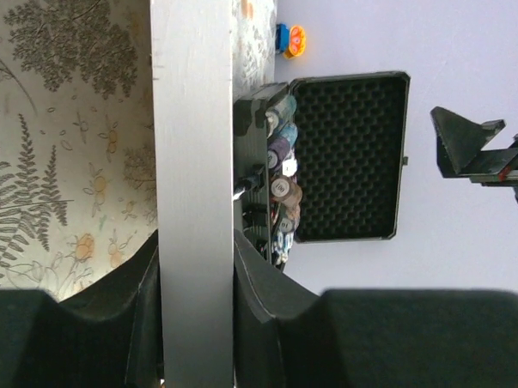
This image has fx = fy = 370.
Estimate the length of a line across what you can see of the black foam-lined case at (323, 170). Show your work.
True size ≈ 33.2 cm
Edge pixels: (319, 77), (326, 240)
Size in the image = √((326 - 319)² + (240 - 77)²) = 163 px
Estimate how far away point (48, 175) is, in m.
0.21
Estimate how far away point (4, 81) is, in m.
0.18
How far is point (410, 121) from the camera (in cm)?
76.3
